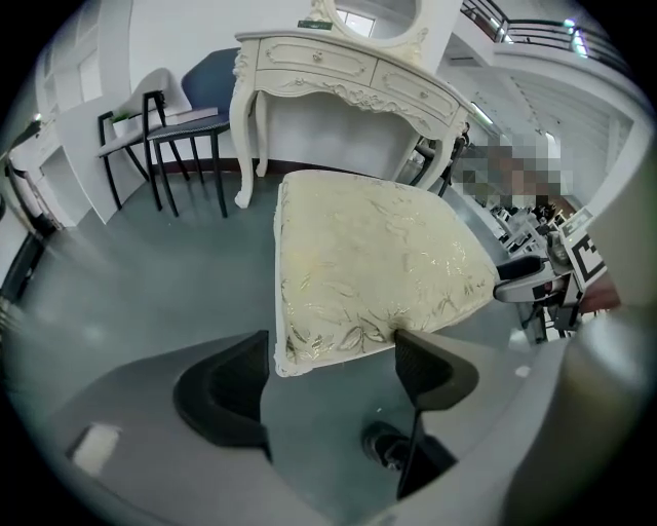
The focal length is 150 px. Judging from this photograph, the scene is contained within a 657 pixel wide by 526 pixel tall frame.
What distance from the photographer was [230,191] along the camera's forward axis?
778 mm

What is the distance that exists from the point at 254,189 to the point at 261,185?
0.215 feet

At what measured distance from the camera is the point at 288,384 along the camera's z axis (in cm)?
37.6

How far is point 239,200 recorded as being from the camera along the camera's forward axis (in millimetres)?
680

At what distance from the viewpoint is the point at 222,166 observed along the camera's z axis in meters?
0.869

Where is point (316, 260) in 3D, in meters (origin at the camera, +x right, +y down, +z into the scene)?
(-0.010, -0.001, 0.100)

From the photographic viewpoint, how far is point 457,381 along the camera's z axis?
0.114 feet

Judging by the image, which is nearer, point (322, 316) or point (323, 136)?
point (322, 316)

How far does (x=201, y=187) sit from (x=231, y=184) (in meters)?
0.199

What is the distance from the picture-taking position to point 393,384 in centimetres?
42.5

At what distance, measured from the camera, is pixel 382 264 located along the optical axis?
0.104m

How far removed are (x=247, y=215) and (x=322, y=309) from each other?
788mm

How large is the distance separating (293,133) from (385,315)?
44.10 inches

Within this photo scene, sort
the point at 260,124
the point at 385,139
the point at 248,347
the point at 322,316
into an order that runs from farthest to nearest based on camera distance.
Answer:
the point at 385,139 > the point at 260,124 > the point at 322,316 > the point at 248,347

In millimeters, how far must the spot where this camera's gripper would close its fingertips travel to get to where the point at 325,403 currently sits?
452

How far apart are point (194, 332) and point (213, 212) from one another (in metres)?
0.585

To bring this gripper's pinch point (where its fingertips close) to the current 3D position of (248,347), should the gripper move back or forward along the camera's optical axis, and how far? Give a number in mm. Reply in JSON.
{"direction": "back", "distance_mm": 51}

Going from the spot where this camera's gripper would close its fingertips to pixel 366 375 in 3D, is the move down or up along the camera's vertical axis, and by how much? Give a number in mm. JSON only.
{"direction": "down", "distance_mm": 319}

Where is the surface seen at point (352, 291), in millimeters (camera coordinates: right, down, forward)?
(13, 18, 93)

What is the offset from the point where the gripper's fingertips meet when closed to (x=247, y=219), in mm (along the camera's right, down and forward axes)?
(-416, -258, 577)

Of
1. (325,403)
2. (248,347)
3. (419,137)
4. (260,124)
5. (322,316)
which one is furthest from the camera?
(419,137)

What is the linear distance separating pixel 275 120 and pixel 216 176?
545mm

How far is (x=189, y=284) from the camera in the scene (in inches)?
17.80

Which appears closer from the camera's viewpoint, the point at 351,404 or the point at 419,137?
the point at 351,404

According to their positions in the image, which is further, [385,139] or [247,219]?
[385,139]

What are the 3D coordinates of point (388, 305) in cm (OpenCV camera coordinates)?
(3.5, 2.8, 9.1)

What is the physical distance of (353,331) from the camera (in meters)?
0.080
